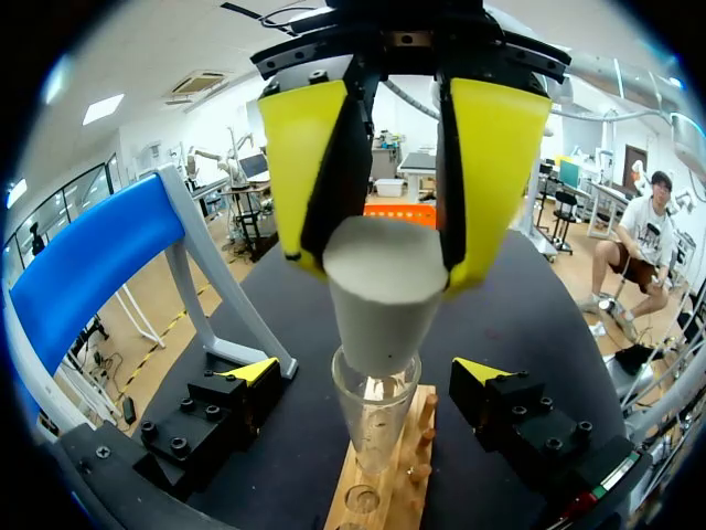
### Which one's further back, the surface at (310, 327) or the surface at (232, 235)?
The surface at (232, 235)

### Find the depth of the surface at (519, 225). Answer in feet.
6.6 feet

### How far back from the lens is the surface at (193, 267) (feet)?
7.2 feet

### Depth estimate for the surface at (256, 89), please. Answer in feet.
11.3 feet

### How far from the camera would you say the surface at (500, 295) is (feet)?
1.2 feet

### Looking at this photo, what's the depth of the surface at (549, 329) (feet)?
0.9 feet

